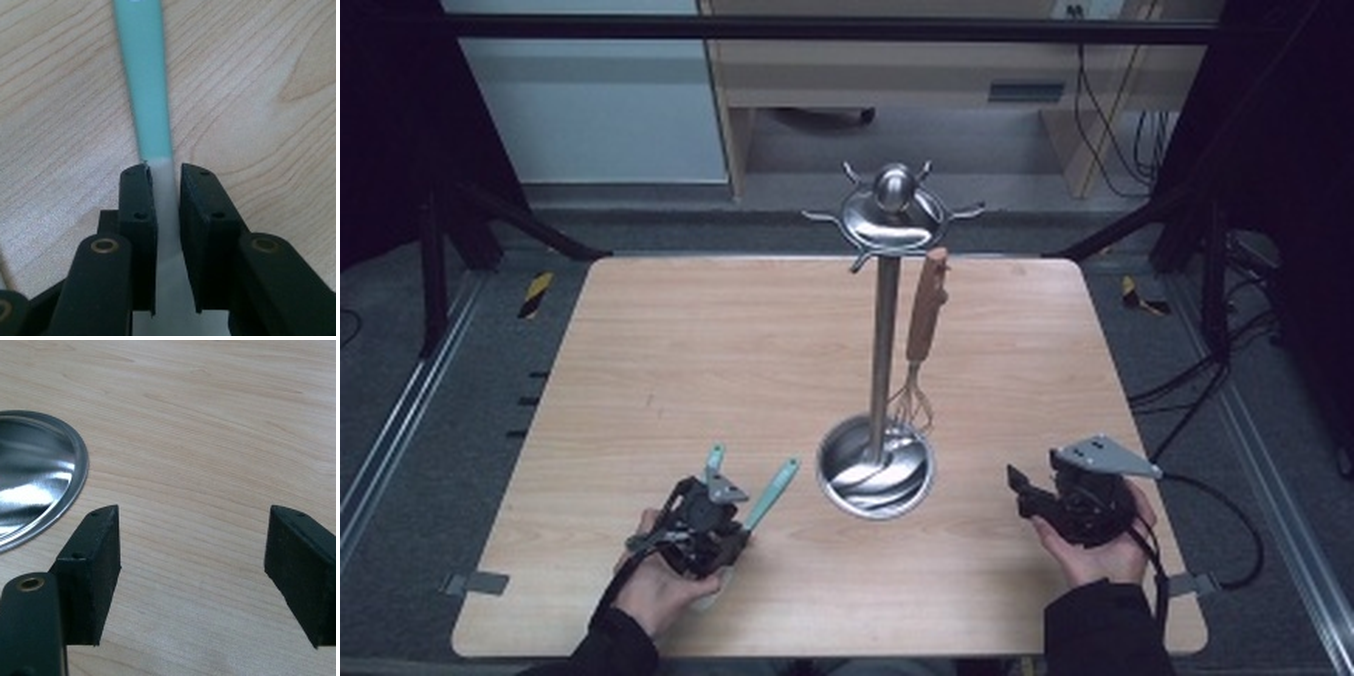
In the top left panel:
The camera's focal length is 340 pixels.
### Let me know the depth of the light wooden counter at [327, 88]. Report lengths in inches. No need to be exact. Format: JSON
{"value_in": 5}

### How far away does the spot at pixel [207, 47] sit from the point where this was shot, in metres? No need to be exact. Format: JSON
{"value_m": 0.13}

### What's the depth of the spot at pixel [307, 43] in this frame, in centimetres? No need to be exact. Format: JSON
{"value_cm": 13}

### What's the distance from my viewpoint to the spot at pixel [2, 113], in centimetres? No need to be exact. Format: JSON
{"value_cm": 12}

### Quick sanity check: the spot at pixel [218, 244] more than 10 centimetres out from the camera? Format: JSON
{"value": false}

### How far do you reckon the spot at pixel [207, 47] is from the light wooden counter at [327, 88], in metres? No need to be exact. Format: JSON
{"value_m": 0.05}

